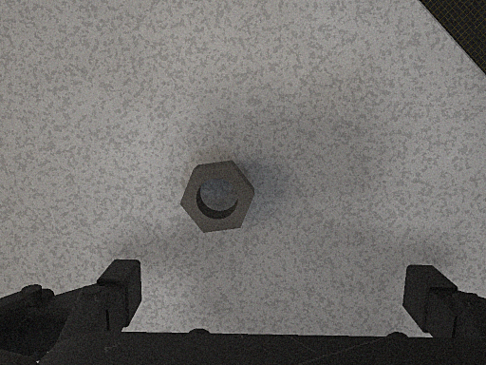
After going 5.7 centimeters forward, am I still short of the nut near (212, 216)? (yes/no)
yes

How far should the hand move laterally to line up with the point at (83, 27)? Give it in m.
0.10 meters to the left

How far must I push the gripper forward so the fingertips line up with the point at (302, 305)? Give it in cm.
about 13 centimeters

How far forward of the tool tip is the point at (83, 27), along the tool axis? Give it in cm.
about 13 centimeters

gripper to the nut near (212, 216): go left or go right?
left

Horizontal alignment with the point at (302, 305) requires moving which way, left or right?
right

